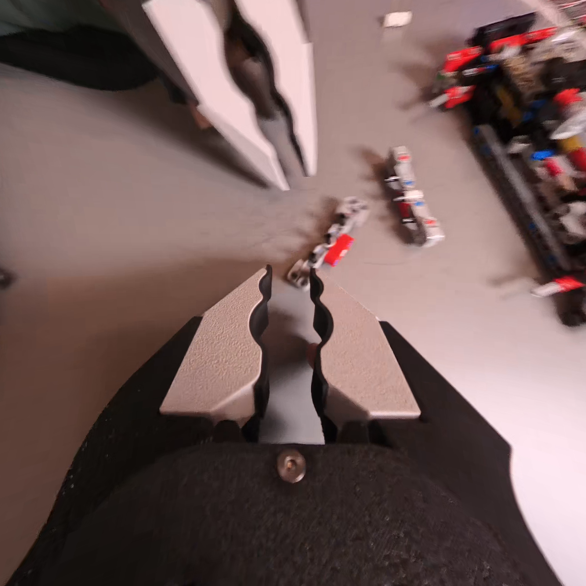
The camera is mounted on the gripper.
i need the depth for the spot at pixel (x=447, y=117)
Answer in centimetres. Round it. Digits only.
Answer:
20
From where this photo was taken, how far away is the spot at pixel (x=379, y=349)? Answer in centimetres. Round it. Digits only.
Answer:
8
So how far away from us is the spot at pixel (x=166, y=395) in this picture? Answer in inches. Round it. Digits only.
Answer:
3
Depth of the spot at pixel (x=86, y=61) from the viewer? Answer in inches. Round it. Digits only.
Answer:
7
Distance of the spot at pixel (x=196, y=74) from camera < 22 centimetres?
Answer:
yes
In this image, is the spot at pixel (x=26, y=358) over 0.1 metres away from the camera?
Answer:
yes
